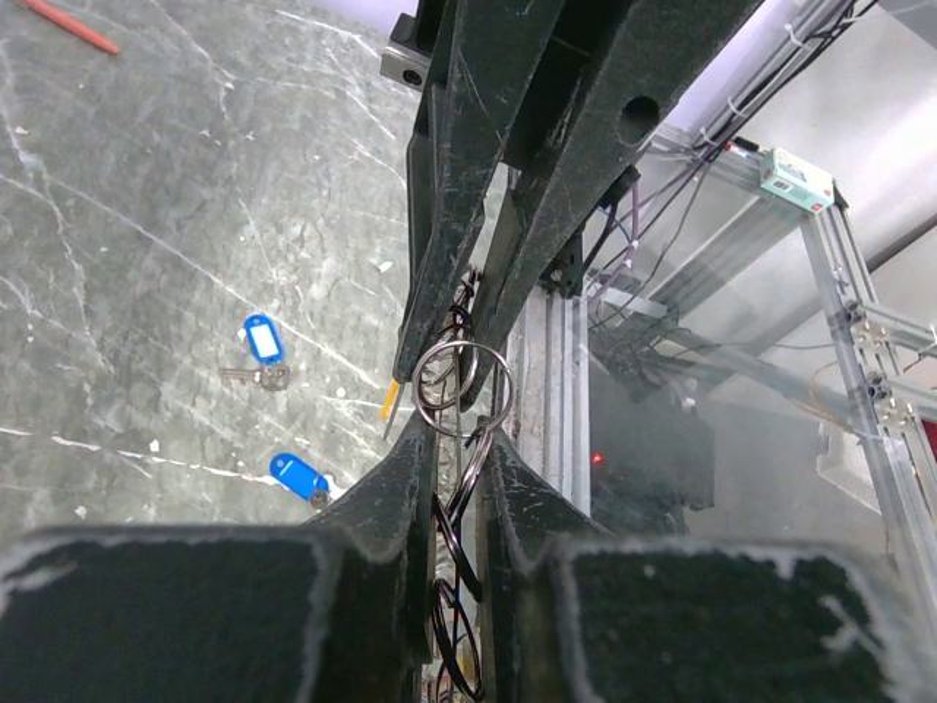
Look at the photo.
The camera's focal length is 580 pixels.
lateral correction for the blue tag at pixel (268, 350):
left
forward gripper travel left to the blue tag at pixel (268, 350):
0.22 m
